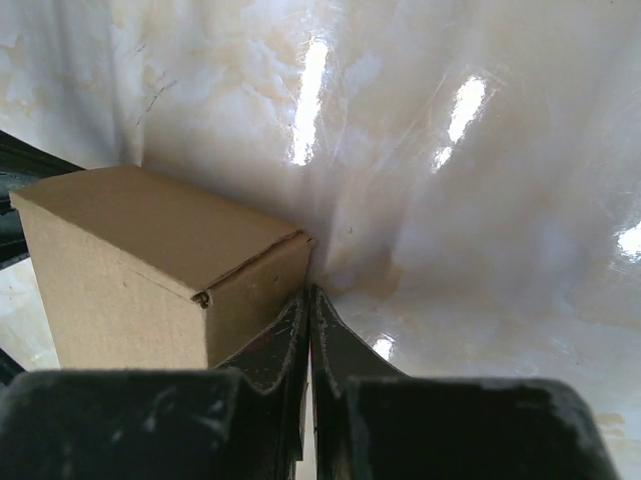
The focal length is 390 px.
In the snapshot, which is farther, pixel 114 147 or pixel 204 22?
pixel 114 147

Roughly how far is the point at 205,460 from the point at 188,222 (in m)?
0.11

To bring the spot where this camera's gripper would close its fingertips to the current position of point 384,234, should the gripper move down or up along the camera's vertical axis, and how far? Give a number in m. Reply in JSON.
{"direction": "up", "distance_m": 0.023}

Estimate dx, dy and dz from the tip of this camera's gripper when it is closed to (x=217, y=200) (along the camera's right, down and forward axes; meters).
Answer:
(-0.036, -0.037, 0.002)

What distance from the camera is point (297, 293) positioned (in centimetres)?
13.5

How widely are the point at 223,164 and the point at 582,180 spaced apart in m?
0.12

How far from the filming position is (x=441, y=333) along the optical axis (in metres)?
0.13

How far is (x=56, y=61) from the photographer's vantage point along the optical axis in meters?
0.18

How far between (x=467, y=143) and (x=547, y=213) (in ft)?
0.09

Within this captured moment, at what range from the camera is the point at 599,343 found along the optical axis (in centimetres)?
10.6

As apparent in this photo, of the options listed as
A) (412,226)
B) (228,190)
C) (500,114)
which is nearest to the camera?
(500,114)

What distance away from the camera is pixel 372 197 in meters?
0.12

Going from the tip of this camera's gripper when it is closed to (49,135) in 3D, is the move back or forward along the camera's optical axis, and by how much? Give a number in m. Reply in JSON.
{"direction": "forward", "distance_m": 0.058}

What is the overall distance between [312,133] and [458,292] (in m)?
0.07

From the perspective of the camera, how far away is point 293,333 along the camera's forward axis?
9.9 cm

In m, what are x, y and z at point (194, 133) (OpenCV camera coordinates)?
(-0.049, -0.043, 0.154)

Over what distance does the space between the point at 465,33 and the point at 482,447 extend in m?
0.10

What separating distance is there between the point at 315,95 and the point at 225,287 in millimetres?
65

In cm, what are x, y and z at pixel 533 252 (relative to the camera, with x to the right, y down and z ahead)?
(5.8, 0.3, 10.7)

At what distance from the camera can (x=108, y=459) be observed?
0.03 meters

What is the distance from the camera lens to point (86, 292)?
13.5 cm

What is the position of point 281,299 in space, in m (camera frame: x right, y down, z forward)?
(-0.014, 0.020, 0.139)

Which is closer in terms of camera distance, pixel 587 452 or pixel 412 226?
pixel 587 452

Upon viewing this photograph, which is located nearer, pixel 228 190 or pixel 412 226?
pixel 412 226

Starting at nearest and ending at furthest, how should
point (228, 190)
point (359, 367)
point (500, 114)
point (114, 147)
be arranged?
1. point (359, 367)
2. point (500, 114)
3. point (228, 190)
4. point (114, 147)

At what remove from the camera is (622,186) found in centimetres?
9.1

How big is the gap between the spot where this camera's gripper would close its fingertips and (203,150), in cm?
7.1
